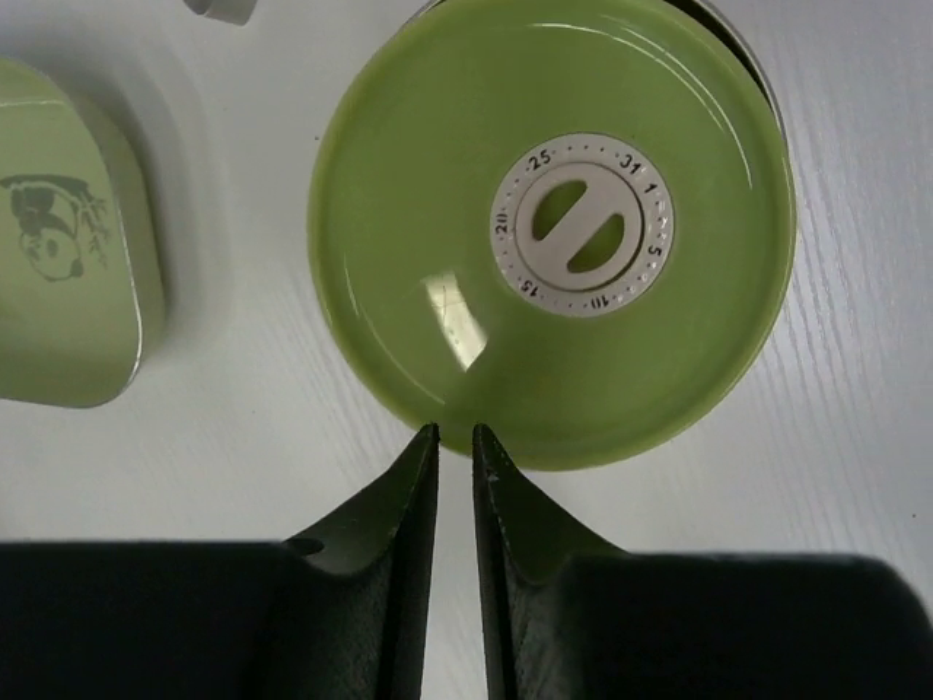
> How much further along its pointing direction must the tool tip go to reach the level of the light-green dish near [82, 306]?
roughly 116 millimetres
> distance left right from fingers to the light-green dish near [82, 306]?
left 184 millimetres
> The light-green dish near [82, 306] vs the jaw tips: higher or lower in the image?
higher
